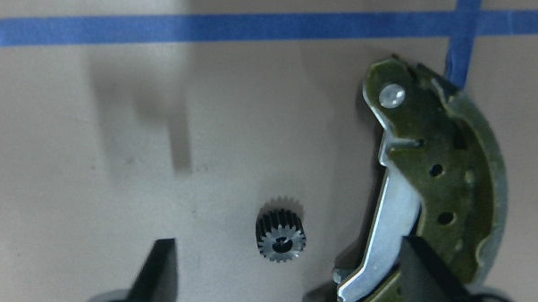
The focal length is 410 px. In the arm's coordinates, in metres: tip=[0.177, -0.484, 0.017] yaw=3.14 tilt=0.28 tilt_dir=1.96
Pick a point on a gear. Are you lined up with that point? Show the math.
Gear: at (281, 237)
Spot straight below the gripper: (277, 216)
Gap right in the picture ~ 0.001 m
Gap up in the picture ~ -0.010 m
Picture right, in the arm's axes = (cos(yaw), sin(yaw)) = (cos(3.14), sin(3.14)) = (-1.000, 0.002)
Picture up, in the arm's axes = (-sin(yaw), cos(yaw)) = (-0.002, -1.000)
Move = gap right * picture right + gap up * picture up = 0.001 * (-1.000, 0.002) + (-0.010) * (-0.002, -1.000) = (-0.001, 0.010) m
New position = tip + move = (0.177, -0.484) + (-0.001, 0.010) = (0.176, -0.474) m
Length of the move = sqrt((-0.001)**2 + 0.010**2) = 0.010 m
Lined up (within 0.02 m)? 0.010 < 0.02, so yes
